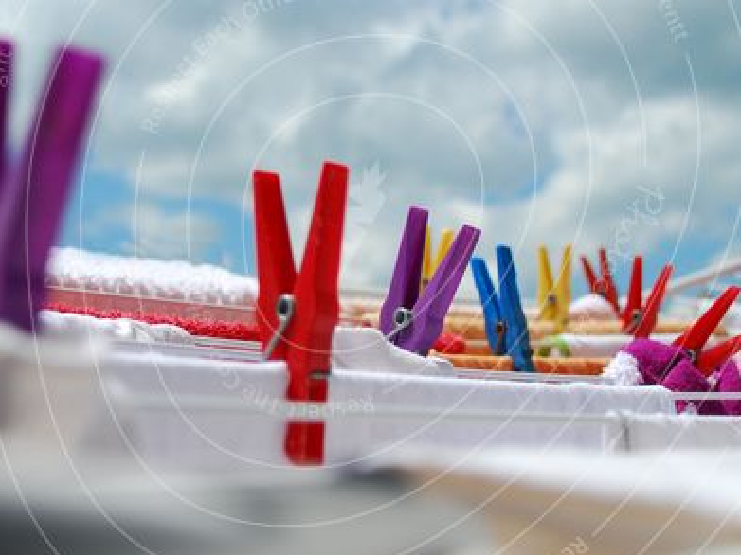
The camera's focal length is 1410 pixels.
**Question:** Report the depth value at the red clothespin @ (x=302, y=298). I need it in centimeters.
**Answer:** About 37.0 centimeters.

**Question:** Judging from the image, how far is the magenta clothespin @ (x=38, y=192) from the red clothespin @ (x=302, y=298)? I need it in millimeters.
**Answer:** About 83 millimeters.

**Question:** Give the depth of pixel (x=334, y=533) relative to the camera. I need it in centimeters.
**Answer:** About 36.6 centimeters.

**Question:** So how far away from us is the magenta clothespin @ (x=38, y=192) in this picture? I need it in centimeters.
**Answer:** About 31.5 centimeters.

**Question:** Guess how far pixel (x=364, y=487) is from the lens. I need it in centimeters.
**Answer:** About 37.4 centimeters.

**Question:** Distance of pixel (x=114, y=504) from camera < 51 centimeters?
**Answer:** Yep.

